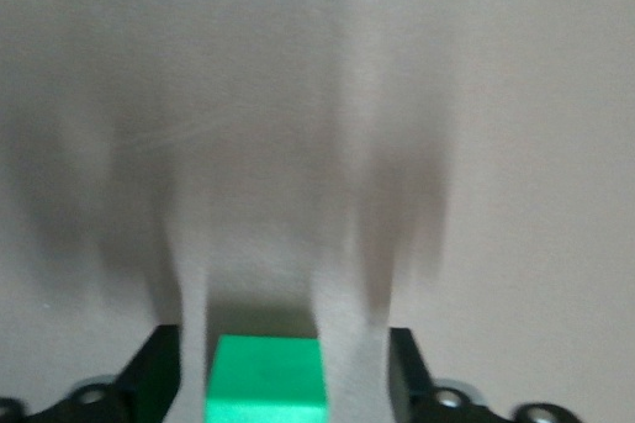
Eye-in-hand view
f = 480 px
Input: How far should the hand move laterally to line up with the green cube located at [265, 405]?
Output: Left by 0.3cm.
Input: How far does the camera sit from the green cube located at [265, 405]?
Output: 13.0cm.
